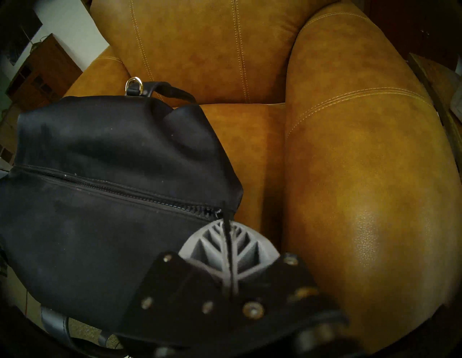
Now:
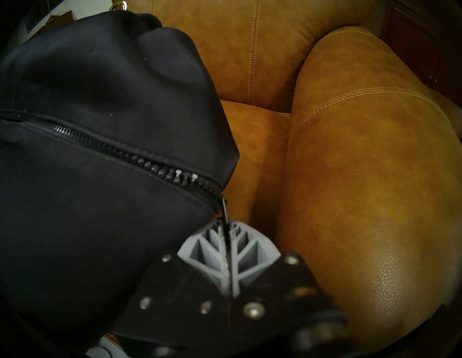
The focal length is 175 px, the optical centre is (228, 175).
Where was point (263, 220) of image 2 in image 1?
[273, 212]
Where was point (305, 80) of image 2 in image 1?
[293, 79]
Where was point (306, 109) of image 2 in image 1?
[295, 114]
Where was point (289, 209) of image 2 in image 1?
[289, 207]
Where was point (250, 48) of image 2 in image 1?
[237, 52]
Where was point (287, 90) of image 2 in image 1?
[280, 82]
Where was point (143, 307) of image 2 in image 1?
on the gripper
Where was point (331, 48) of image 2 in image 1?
[313, 40]
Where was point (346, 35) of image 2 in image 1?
[327, 21]
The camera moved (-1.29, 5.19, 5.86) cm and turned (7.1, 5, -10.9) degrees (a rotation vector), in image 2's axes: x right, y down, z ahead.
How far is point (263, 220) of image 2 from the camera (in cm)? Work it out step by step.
Same point in image 1: (273, 212)
Lens distortion: small
Without the rotation = (273, 212) rotated by (-7.1, -5, 10.9) degrees = (248, 241)
Parallax in y = 241 - 220 = 21 px
Pixels from centre = 241 - 175 = 66 px
Depth = (focal length * move down - pixels from centre * move ahead) / parallax = (175 * 5.19 - 66 * 5.86) / 21 = (908.25 - 386.76) / 21 = 521.49 / 21 = 24.8 cm
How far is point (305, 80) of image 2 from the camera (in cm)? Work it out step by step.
Same point in image 1: (293, 79)
Lens distortion: too large to triangulate
Estimated depth ~ 31.2 cm
